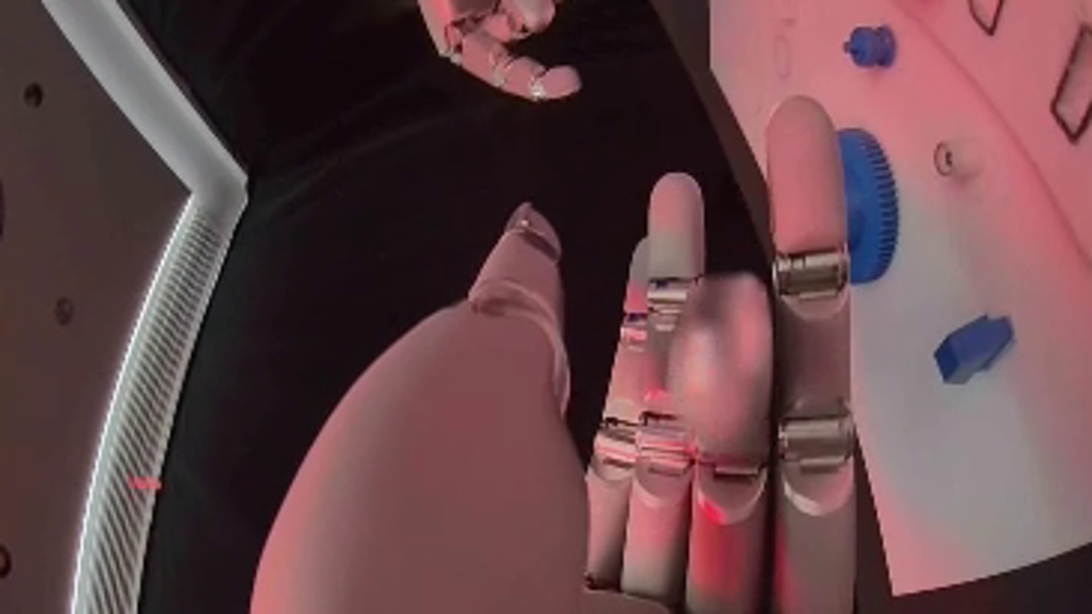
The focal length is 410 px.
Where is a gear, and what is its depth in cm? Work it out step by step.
Location: (866, 207)
Edges: (864, 130), (878, 278)
Size in the image = √((878 - 864)² + (278 - 130)²) = 149 px
Real size ≈ 5.7 cm
Distance from the camera = focal length · real size / size in the image = 410 · 5.7 / 149 = 15.7 cm
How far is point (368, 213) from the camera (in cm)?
104.7
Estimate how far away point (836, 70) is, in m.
0.157
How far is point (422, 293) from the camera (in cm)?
85.5
